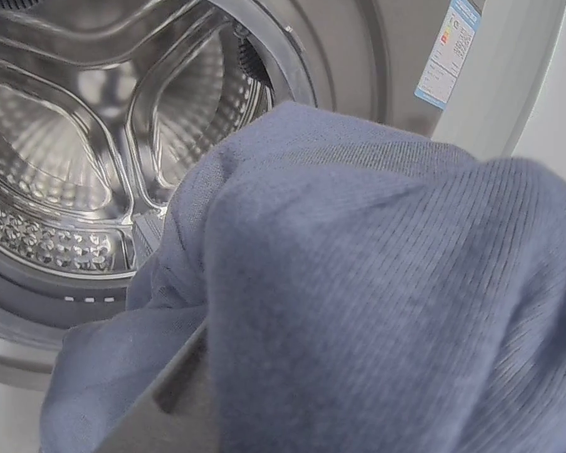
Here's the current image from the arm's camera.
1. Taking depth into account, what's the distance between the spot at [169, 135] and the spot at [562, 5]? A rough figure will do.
263 cm
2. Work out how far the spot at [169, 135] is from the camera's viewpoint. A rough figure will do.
49 cm
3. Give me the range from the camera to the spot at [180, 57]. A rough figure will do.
41 cm
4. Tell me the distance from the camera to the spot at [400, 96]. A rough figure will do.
26 cm
